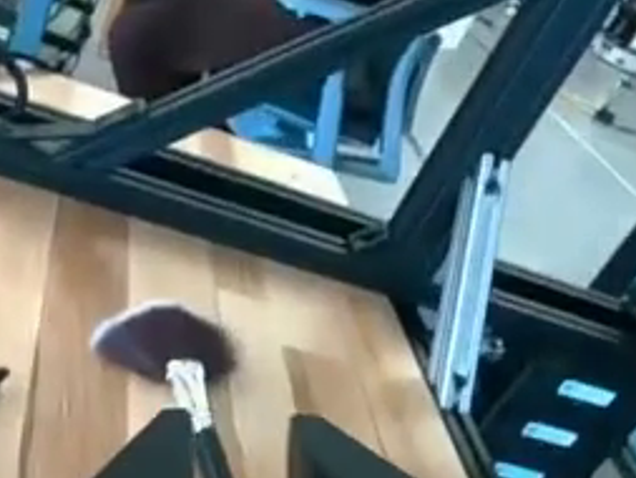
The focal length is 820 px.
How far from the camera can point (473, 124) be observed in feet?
1.689

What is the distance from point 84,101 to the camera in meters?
0.582

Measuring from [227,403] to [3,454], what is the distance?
0.120m

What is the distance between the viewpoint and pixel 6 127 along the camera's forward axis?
45.9 centimetres

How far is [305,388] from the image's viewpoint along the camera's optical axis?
1.396 ft

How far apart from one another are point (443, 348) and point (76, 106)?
29.8cm

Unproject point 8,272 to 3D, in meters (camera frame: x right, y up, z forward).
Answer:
(-0.154, -0.016, 0.387)

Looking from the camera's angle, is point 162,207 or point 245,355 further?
point 162,207

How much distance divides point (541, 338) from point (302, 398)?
0.258m

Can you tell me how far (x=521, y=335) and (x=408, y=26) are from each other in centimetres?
25.0

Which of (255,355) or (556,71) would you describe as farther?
(556,71)

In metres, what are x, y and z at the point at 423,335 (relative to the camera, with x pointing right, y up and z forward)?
(0.065, -0.063, 0.539)

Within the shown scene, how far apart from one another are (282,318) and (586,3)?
9.29 inches

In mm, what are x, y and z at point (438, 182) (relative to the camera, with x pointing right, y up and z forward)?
(72, 34, 532)

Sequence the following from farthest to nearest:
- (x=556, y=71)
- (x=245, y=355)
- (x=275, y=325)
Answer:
(x=556, y=71) → (x=275, y=325) → (x=245, y=355)

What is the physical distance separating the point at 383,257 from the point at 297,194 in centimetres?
8.1

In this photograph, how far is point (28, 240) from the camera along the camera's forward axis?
41.9 cm

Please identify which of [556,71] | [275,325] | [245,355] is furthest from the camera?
[556,71]

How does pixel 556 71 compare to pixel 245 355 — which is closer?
pixel 245 355

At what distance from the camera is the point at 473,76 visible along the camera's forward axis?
1.681 ft

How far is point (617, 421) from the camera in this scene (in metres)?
0.657

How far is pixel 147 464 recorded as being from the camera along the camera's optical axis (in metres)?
0.083

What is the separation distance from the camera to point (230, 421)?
37.3cm
